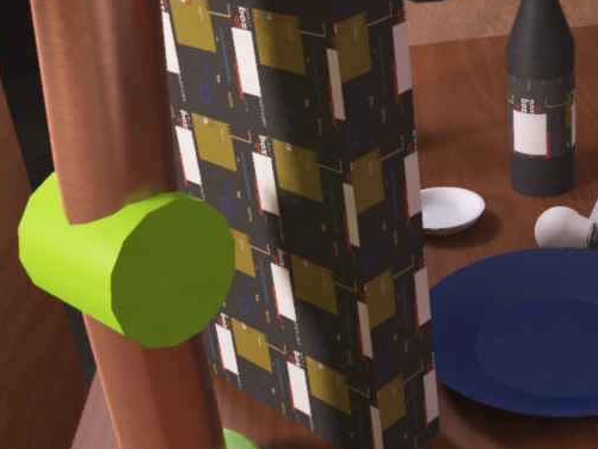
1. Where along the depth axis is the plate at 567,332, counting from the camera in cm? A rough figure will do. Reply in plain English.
Maybe 75 cm.
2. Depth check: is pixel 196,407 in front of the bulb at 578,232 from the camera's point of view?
Yes.
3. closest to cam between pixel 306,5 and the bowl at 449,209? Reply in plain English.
Pixel 306,5 is the nearer one.
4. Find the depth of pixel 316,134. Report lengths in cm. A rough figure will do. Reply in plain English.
Depth: 56 cm.
